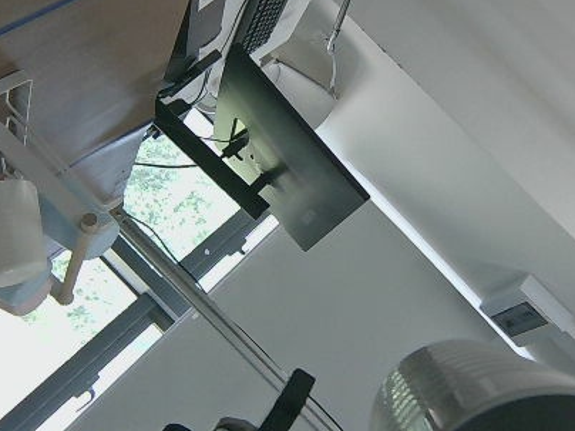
Does the spot at pixel column 550, row 305 lie farther from the camera than the spot at pixel column 266, row 145?
A. Yes
B. No
A
Less than 2m from the camera: is that where the spot at pixel column 123, row 118 is?
A. Yes
B. No
A
From where this photo was taken, how far away is the spot at pixel column 518, row 221?
A. 0.74m
B. 0.41m
C. 2.41m
D. 1.33m
C
Report the depth value at the spot at pixel column 282, row 194.
A. 3.60m
B. 2.12m
C. 0.74m
D. 1.25m
D
Tell me how far into the scene the spot at pixel column 531, row 138 sits, measured from the camera.
A. 2.37m
B. 9.95m
C. 1.15m
D. 4.85m
A
Depth to the spot at pixel column 423, row 381, please.
A. 0.25m
B. 0.17m
A
Please compute the straight-line distance between the spot at pixel column 282, row 194 and the spot at pixel column 423, row 381.
A. 0.56m
B. 1.01m
C. 1.83m
D. 3.30m
B
